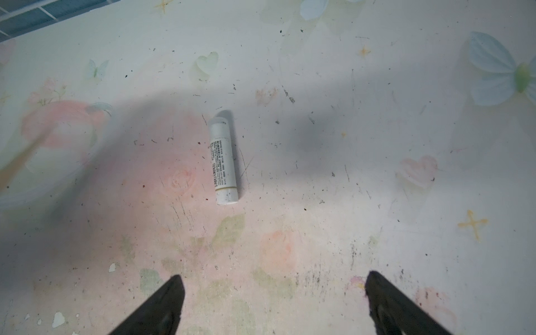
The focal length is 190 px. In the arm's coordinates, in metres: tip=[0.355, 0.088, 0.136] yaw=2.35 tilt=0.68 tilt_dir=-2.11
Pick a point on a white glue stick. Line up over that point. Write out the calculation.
White glue stick: at (220, 147)
Where the gripper would land: (292, 244)
Error right in the picture ≈ -0.078 m
Error up in the picture ≈ 0.103 m
Picture right, in the arm's axes = (cos(yaw), sin(yaw)) = (cos(2.35), sin(2.35)) = (-0.703, 0.711)
Picture up, in the arm's axes = (-sin(yaw), cos(yaw)) = (-0.711, -0.703)
Move = error right × picture right + error up × picture up = -0.078 × (-0.703, 0.711) + 0.103 × (-0.711, -0.703) = (-0.018, -0.128) m
Goal = tip + move = (0.355, 0.088) + (-0.018, -0.128) = (0.337, -0.040) m
Length of the move = √((-0.018)² + (-0.128)²) = 0.129 m
Lined up before moving (within 0.02 m)? 0.129 ≥ 0.02, so no
